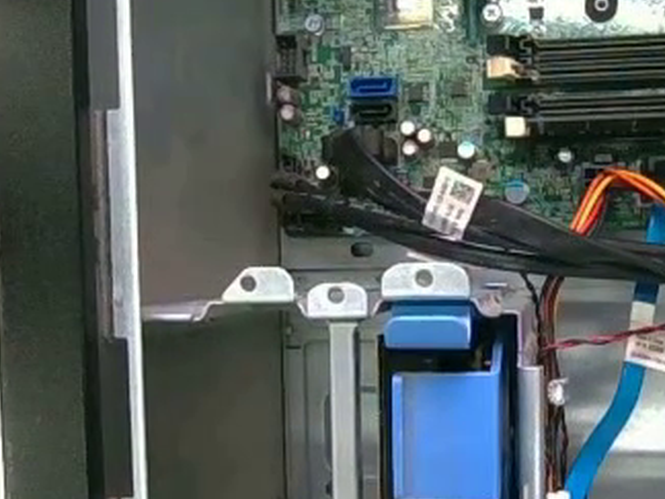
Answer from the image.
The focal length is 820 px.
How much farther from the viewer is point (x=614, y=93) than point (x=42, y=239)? Around 118 mm deeper.
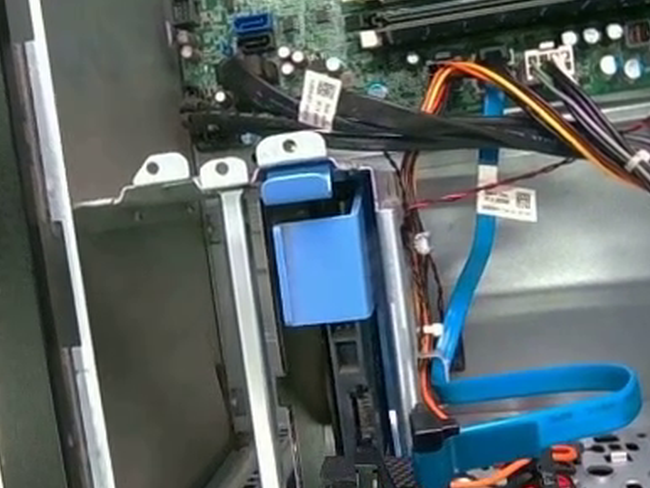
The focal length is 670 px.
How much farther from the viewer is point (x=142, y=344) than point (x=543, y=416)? Around 63 mm deeper.
